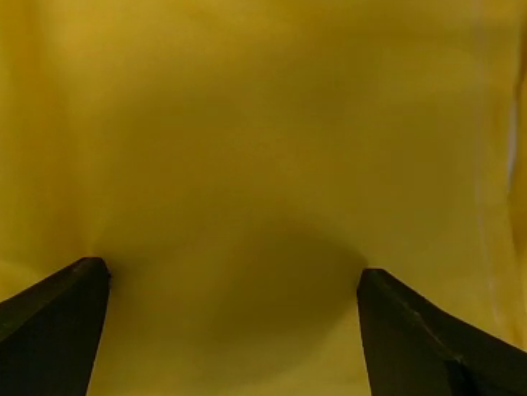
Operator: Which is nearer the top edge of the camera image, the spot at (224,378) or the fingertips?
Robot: The fingertips
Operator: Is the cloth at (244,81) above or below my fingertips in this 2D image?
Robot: Above
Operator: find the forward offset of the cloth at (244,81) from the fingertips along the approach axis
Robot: Approx. 3.4 centimetres
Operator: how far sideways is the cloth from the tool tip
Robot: Right: 0.3 centimetres
